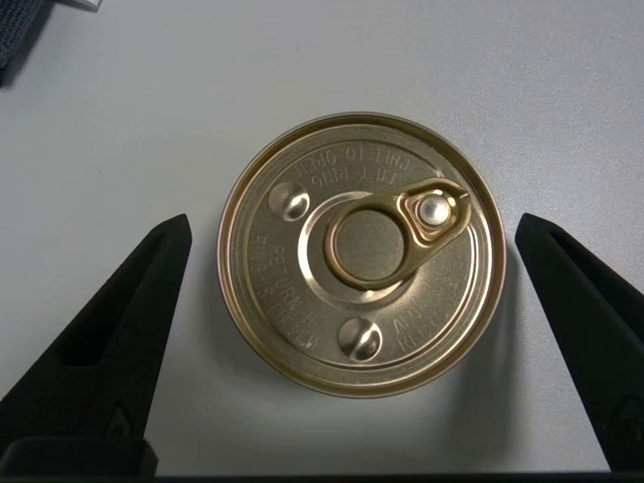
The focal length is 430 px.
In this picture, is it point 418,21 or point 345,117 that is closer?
point 345,117

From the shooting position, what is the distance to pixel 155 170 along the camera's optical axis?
6.38 inches

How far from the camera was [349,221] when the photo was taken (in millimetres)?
105

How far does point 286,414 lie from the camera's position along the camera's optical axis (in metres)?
0.148

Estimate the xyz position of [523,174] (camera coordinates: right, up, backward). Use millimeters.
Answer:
(71, 24, -153)

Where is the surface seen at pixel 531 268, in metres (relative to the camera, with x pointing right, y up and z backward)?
(0.054, -0.007, -0.113)

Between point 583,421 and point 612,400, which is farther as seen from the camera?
point 583,421

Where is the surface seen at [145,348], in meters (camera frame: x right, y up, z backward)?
(-0.036, -0.022, -0.087)

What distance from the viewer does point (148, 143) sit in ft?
0.537

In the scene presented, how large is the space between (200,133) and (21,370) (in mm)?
109

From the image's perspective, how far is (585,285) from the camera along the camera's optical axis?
8.9 cm

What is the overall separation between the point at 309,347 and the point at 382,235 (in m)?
0.032

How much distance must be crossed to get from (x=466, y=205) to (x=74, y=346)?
0.293 feet

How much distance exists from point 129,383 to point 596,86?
0.577ft

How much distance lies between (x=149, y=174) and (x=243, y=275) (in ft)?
0.265

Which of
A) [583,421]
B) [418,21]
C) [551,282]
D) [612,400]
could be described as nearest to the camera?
[612,400]

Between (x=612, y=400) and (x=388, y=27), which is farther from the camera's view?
(x=388, y=27)

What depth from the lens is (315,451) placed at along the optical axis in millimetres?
145

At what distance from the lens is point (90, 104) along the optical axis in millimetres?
166

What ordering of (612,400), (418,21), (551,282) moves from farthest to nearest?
(418,21), (551,282), (612,400)

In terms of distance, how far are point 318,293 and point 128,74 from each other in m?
0.125

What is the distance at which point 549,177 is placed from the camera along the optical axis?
0.152 m

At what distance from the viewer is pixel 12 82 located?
16.6cm
